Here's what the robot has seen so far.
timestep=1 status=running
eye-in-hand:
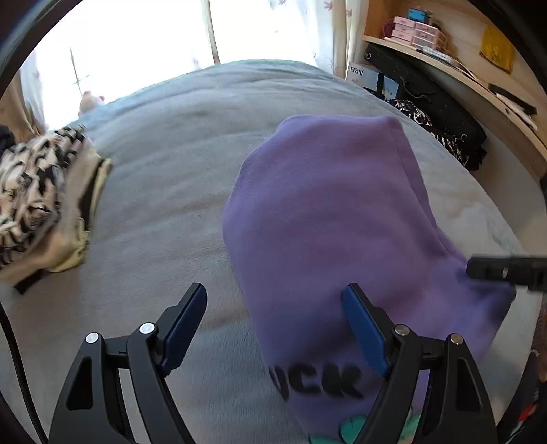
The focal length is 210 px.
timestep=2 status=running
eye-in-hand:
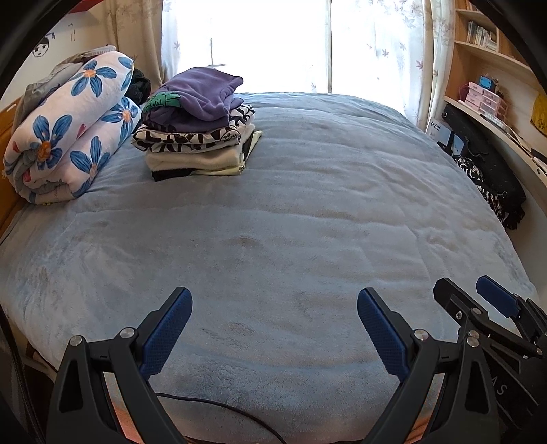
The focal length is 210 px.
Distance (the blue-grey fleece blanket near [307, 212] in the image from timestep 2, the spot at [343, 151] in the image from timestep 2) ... 30 cm
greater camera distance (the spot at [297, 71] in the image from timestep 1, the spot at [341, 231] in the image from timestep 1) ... the spot at [297, 71] in the image from timestep 1
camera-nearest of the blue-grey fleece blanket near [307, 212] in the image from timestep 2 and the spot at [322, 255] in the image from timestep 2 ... the spot at [322, 255] in the image from timestep 2
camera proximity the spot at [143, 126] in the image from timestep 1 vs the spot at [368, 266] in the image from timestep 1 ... the spot at [368, 266] in the image from timestep 1
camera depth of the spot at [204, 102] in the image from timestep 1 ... 45 cm
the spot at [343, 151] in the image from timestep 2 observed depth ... 54 cm
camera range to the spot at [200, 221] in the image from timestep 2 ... 34 cm
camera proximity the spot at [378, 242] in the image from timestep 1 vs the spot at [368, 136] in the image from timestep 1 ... the spot at [378, 242] in the image from timestep 1
